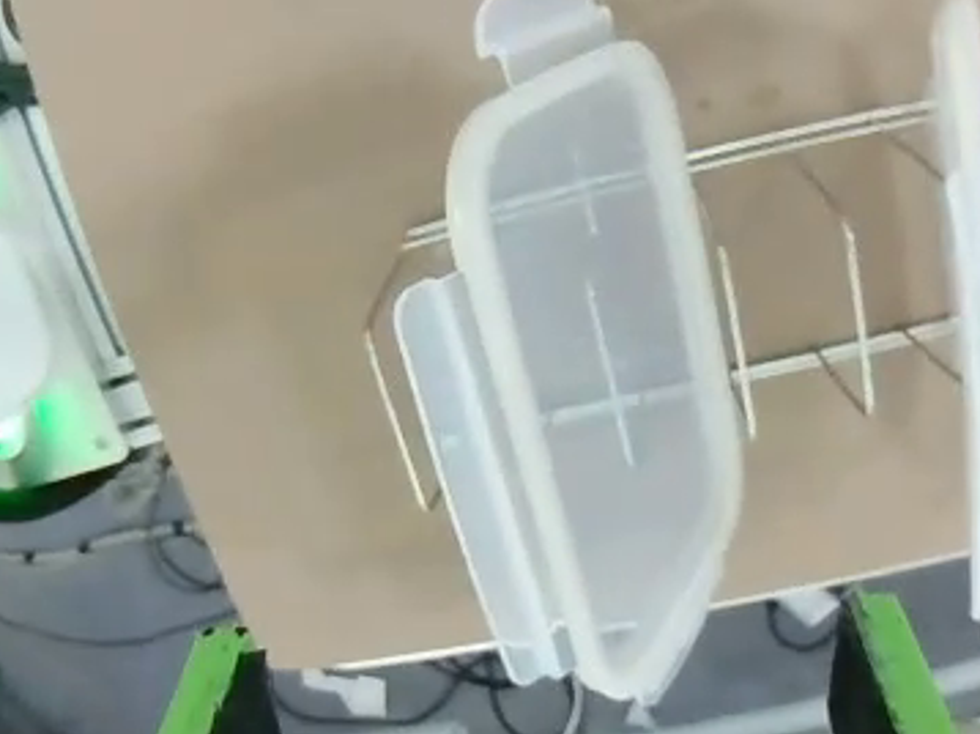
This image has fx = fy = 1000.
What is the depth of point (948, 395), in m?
0.403
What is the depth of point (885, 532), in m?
0.433
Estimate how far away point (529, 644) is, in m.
0.270
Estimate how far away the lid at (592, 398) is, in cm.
29.9
